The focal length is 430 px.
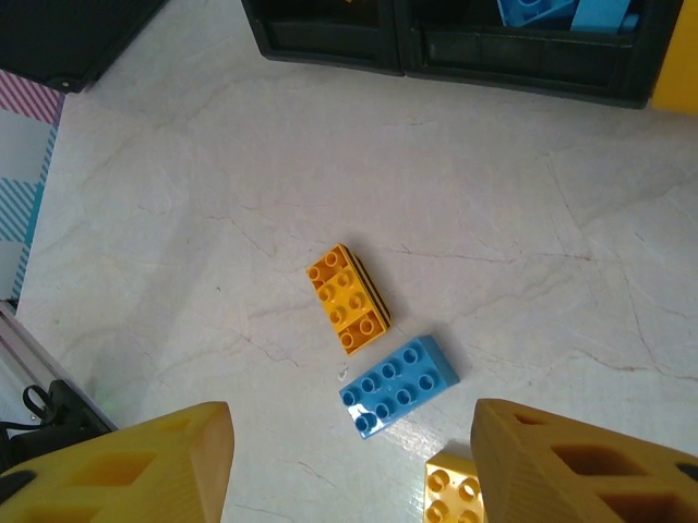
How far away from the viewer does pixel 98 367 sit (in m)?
0.450

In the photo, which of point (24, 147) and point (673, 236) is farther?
point (24, 147)

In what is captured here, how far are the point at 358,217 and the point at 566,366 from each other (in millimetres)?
149

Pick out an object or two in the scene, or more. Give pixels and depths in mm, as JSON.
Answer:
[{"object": "yellow lego", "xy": [349, 296], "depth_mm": 257}, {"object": "blue lego", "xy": [398, 384], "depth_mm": 239}]

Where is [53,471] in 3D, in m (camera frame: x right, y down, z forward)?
(-0.044, 0.031, 0.064)

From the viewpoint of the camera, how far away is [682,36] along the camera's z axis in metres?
0.153

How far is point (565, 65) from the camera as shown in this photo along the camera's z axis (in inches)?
7.34

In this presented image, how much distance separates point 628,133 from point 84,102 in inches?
22.27

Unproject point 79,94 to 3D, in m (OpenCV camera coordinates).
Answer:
(-0.328, -0.209, 0.526)

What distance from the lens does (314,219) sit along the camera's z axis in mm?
305

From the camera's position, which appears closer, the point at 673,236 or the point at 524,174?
the point at 673,236

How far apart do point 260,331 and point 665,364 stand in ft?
0.814

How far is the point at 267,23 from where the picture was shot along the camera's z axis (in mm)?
284

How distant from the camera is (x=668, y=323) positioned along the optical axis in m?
0.189

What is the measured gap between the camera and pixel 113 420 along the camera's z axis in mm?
427

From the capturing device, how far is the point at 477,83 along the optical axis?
0.714ft

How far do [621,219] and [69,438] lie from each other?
484 millimetres

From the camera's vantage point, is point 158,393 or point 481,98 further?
point 158,393
